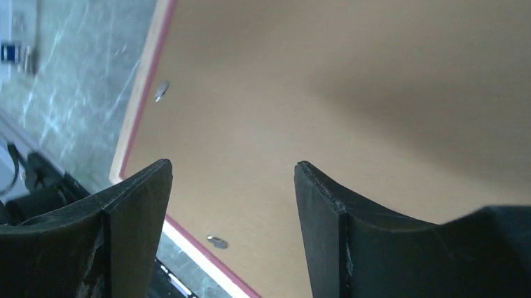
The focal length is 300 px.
Prompt: Could you estimate how far the brown backing board at x=352, y=67 is from the fingertips of the gripper? Report lengths in inches. Number only.
Response: 4.7

